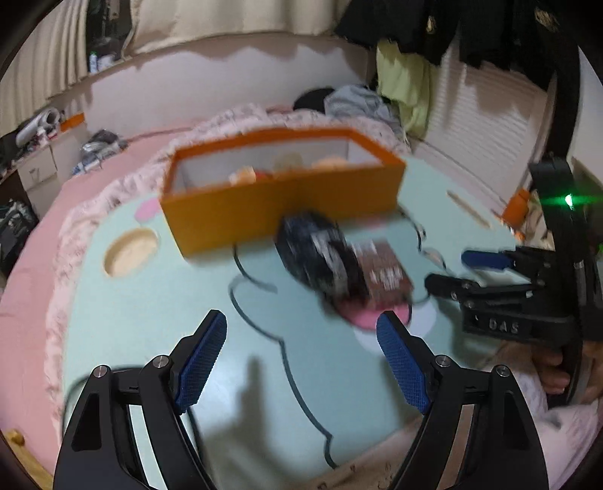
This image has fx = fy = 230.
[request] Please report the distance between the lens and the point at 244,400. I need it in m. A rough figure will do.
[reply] Approximately 0.12 metres.
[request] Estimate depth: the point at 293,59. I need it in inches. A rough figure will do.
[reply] Approximately 39 inches.
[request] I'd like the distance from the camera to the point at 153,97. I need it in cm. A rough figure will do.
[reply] Approximately 91 centimetres.
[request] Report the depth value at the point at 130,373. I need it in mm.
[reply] Approximately 61 millimetres.
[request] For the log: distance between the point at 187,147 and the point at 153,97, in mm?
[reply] Approximately 1240 millimetres.
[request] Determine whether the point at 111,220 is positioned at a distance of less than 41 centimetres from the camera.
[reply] Yep.
